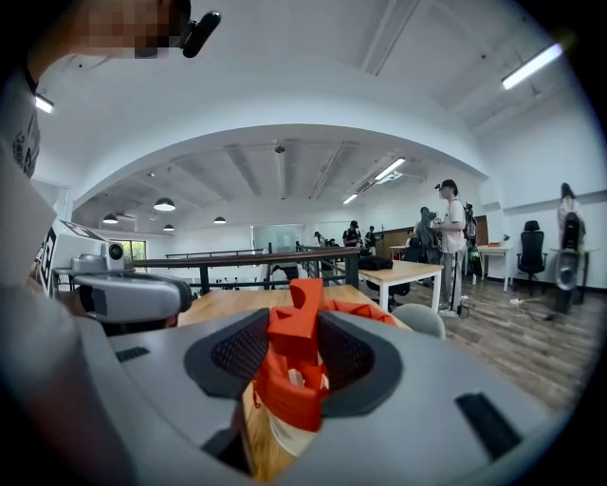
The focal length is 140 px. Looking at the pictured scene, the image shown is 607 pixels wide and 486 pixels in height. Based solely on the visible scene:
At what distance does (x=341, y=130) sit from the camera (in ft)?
3.670

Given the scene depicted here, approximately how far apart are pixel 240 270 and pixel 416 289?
6.032 m

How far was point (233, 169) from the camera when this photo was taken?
3.846 meters

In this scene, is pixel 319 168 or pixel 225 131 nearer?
pixel 225 131

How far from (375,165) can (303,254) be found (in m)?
4.226

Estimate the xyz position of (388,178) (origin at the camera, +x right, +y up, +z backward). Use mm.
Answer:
(2503, 1717, -3289)

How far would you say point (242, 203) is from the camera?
240.83 inches

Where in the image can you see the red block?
(296, 332)

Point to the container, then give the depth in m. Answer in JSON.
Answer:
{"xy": [375, 310], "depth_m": 0.183}

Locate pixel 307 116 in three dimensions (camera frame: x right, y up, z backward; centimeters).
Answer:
(11.0, 115.0, -105.4)

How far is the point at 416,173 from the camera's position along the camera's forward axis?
314.5 centimetres

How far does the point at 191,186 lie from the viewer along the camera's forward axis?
13.807 ft

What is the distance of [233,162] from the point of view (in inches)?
136.24

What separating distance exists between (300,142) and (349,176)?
2.254 m

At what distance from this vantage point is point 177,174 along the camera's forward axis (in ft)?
10.874

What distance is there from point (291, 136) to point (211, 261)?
4.442 ft

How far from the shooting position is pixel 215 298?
785 mm

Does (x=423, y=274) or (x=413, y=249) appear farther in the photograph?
(x=413, y=249)

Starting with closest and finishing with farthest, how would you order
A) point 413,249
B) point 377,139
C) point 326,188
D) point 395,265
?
point 377,139, point 395,265, point 413,249, point 326,188
